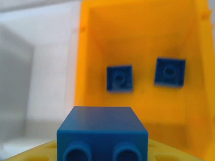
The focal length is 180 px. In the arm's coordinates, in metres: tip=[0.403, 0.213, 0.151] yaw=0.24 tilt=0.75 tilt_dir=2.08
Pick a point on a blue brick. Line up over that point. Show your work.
Blue brick: at (101, 140)
Where the gripper would land: (127, 135)
Error right in the image ≈ 0.010 m (measured in the arm's xy plane; from this camera angle, the point appears left of the landing spot)
Error up in the image ≈ 0.006 m (measured in the arm's xy plane; from this camera angle, the point appears below the landing spot)
Image right, in the arm's axes = (cos(yaw), sin(yaw)) = (cos(0.24), sin(0.24)) = (0.971, 0.238)
Image up, in the arm's axes = (-sin(yaw), cos(yaw)) = (-0.238, 0.971)
Move = error right × image right + error up × image up = 0.010 × (0.971, 0.238) + 0.006 × (-0.238, 0.971) = (0.008, 0.008) m
Goal = tip + move = (0.403, 0.213) + (0.008, 0.008) = (0.411, 0.221) m
Length of the move = √(0.008² + 0.008²) = 0.011 m
Lined up before moving (within 0.02 m)? 0.011 < 0.02, so yes
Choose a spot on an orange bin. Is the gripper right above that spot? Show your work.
Orange bin: at (145, 22)
Where the gripper would land: (127, 135)
Error right in the image ≈ 0.031 m
Error up in the image ≈ 0.128 m
Image right, in the arm's axes = (cos(yaw), sin(yaw)) = (cos(0.24), sin(0.24)) = (0.971, 0.238)
Image up, in the arm's axes = (-sin(yaw), cos(yaw)) = (-0.238, 0.971)
Move = error right × image right + error up × image up = 0.031 × (0.971, 0.238) + 0.128 × (-0.238, 0.971) = (0.000, 0.132) m
Goal = tip + move = (0.403, 0.213) + (0.000, 0.132) = (0.403, 0.345) m
Length of the move = √(0.000² + 0.132²) = 0.132 m
Lined up (within 0.02 m)? 0.132 ≥ 0.02, so no
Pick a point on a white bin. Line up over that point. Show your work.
White bin: at (6, 85)
Where the gripper would land: (127, 135)
Error right in the image ≈ -0.145 m
Error up in the image ≈ 0.063 m
Image right, in the arm's axes = (cos(yaw), sin(yaw)) = (cos(0.24), sin(0.24)) = (0.971, 0.238)
Image up, in the arm's axes = (-sin(yaw), cos(yaw)) = (-0.238, 0.971)
Move = error right × image right + error up × image up = -0.145 × (0.971, 0.238) + 0.063 × (-0.238, 0.971) = (-0.156, 0.027) m
Goal = tip + move = (0.403, 0.213) + (-0.156, 0.027) = (0.247, 0.240) m
Length of the move = √((-0.156)² + 0.027²) = 0.158 m
Lined up before moving (within 0.02 m)? 0.158 ≥ 0.02, so no
